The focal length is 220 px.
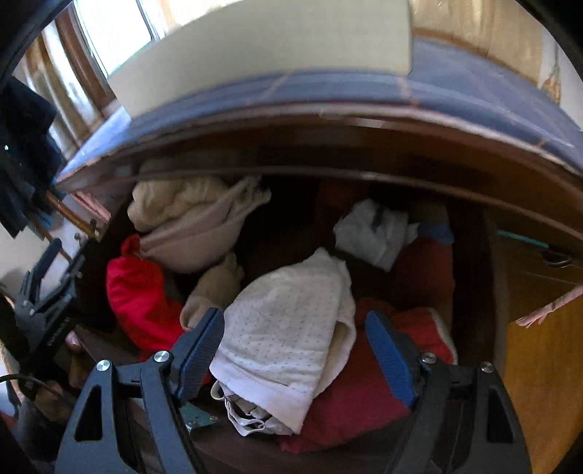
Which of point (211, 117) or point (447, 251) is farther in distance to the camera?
point (447, 251)

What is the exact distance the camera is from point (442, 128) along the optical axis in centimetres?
8.3

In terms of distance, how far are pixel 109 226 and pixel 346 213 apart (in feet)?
0.922

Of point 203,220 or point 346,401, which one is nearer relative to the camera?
point 346,401

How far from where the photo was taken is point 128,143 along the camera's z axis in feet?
0.499

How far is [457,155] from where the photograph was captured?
0.293 feet

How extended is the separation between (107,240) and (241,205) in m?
0.178

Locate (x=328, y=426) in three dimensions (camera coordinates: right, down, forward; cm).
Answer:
(2.3, 12.0, 11.9)

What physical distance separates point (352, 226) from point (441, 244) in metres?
0.089

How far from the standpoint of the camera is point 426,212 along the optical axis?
0.214 m

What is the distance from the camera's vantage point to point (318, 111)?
3.97 inches

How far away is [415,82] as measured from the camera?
0.111m

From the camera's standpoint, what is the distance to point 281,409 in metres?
0.111

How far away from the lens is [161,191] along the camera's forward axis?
0.203m

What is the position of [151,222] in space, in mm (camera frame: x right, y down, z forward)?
(-164, -34, 219)

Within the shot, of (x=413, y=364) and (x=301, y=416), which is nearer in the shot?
(x=413, y=364)

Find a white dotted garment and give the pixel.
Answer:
(288, 328)

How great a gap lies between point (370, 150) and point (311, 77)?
8.3cm
